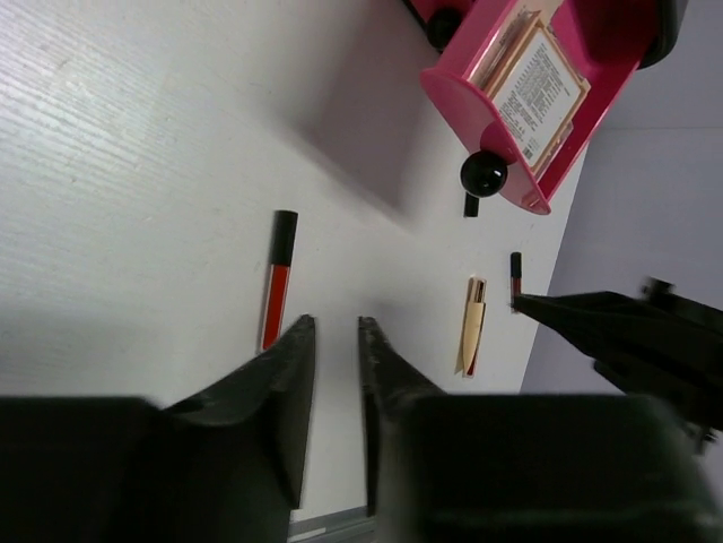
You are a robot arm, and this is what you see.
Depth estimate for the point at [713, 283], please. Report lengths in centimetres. 71.8 centimetres.
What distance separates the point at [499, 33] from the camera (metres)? 0.237 metres.
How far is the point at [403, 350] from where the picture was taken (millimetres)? 469 millimetres.
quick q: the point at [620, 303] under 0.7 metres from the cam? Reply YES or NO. YES.
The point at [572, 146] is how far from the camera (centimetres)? 34.5 centimetres.
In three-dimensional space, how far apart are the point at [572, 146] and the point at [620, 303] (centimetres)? 12.8 centimetres.
